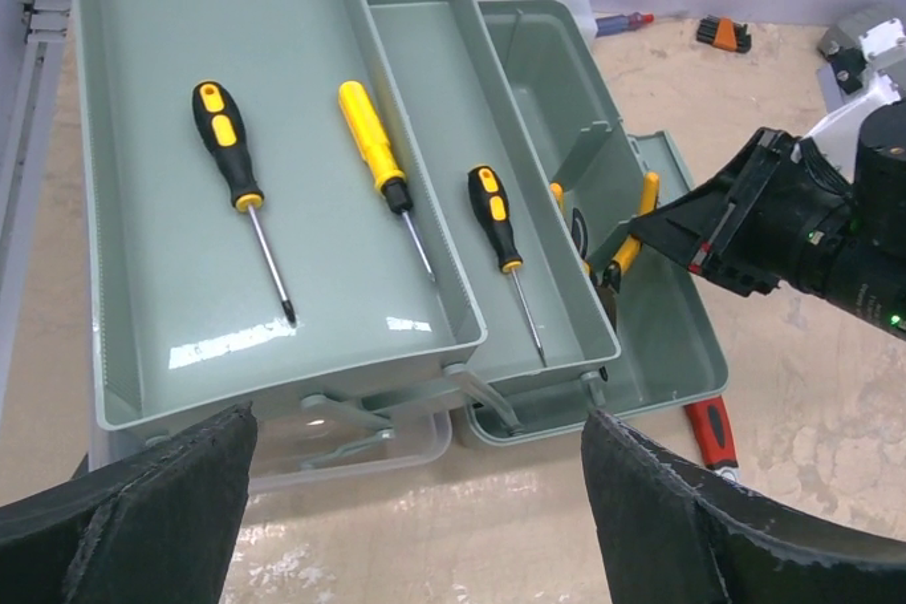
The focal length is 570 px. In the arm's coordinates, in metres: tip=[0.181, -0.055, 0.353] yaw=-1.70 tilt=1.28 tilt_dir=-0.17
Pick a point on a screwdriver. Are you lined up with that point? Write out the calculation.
Screwdriver: pixel (216, 116)
Where the gripper would land, going straight down: (378, 531)
Gap right in the image ≈ -0.107 m
Gap up in the image ≈ 0.198 m
Image right, in the arm's axes = (cos(yaw), sin(yaw)) = (cos(-1.70), sin(-1.70)) = (-0.129, -0.992)
Image up, in the arm's axes = (-sin(yaw), cos(yaw)) = (0.992, -0.129)
Move = gap right · image right + gap up · image up = -0.107 · (-0.129, -0.992) + 0.198 · (0.992, -0.129) = (0.210, 0.081) m
New position = tip + move = (0.181, -0.055) + (0.210, 0.081) = (0.391, 0.026) m
Length of the move = √(0.210² + 0.081²) = 0.225 m
Lined up (within 0.02 m)? 0.225 ≥ 0.02, so no
